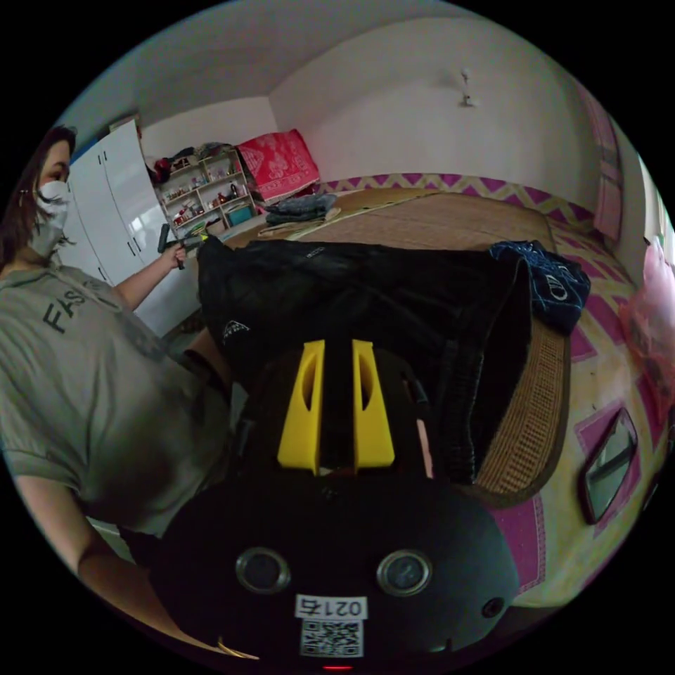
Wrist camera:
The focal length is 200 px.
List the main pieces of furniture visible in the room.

White wardrobe, open shelf, bed

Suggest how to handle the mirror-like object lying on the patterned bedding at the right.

Grip gently by its edges; avoid pressing the glossy face.

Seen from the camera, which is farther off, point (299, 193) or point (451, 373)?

point (299, 193)

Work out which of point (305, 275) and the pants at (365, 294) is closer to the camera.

the pants at (365, 294)

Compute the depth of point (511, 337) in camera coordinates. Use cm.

roughly 22 centimeters

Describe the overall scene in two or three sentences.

A person in a face mask and a grey-green T-shirt stands beside a bed in a room with pale walls, holding a tool toward a large black garment spread over a woven mat. A white wardrobe and a shelf full of small items stand in the background. A black gripper with yellow jaws fills the foreground.

